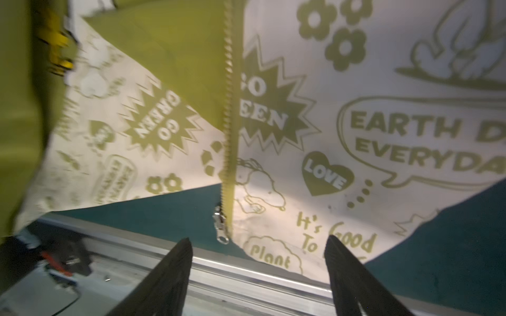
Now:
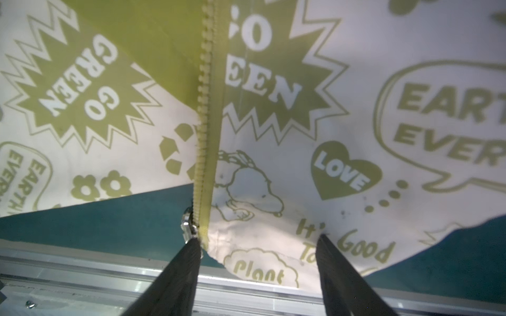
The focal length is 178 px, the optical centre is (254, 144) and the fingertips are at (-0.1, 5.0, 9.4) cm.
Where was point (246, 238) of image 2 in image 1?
[260, 227]
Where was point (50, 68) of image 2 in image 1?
[143, 110]
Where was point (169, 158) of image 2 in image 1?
[207, 165]
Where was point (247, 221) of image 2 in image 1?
[260, 214]
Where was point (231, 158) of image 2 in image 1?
[246, 164]
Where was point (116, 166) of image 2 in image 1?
[173, 170]
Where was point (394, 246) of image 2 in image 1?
[375, 238]
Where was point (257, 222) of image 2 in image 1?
[268, 214]
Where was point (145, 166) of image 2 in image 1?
[191, 170]
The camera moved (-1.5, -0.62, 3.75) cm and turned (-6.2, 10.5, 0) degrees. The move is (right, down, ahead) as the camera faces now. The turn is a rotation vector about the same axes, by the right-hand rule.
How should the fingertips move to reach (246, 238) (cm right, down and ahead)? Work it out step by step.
Same point in image 1: (260, 227)
Lens distortion: small
Without the rotation = (260, 227) rotated by (6.2, -10.5, 0) degrees = (228, 205)
Disparity in y = 205 - 238 = -33 px
Pixels from centre = 205 - 144 = 61 px
Depth = (focal length × move down - pixels from centre × move ahead) / disparity = (178 × (-0.62) - 61 × 3.75) / (-33) = (-110.36 - 228.75) / (-33) = -339.11 / (-33) = 10.3 cm
Right of the camera ≈ -0.4 cm
Down from the camera ≈ 5.1 cm
From the fingertips = (right, down, depth) - fingertips = (-0.4, 5.1, 10.3) - (-0.1, 5.0, 9.4) = (-0.3, 0.1, 0.9) cm
Is that point where the fingertips would close? maybe
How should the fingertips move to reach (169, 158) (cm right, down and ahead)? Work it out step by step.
Same point in image 1: (207, 165)
Lens distortion: small
Without the rotation = (207, 165) rotated by (6.2, -10.5, 0) degrees = (170, 146)
Disparity in y = 146 - 158 = -12 px
Pixels from centre = 146 - 144 = 2 px
Depth = (focal length × move down - pixels from centre × move ahead) / disparity = (178 × (-0.62) - 2 × 3.75) / (-12) = (-110.36 - 7.5) / (-12) = -117.86 / (-12) = 9.8 cm
Right of the camera = (x - centre x) × depth / focal length = (169 - 254) × 9.8 / 178 = -4.7 cm
Down from the camera = (y - centre y) × depth / focal length = (158 - 144) × 9.8 / 178 = 0.8 cm
From the fingertips = (right, down, depth) - fingertips = (-4.7, 0.8, 9.8) - (-0.1, 5.0, 9.4) = (-4.6, -4.2, 0.4) cm
Is that point where the fingertips would close? no
